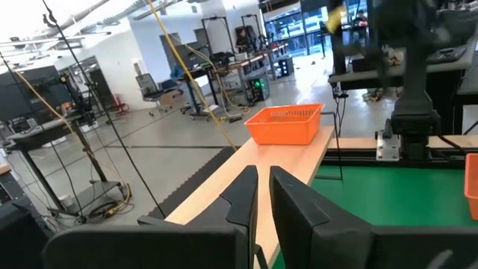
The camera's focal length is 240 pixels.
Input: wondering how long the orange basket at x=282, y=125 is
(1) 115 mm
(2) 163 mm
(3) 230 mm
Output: (2)
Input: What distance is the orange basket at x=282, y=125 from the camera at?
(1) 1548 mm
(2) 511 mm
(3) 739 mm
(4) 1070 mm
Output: (2)
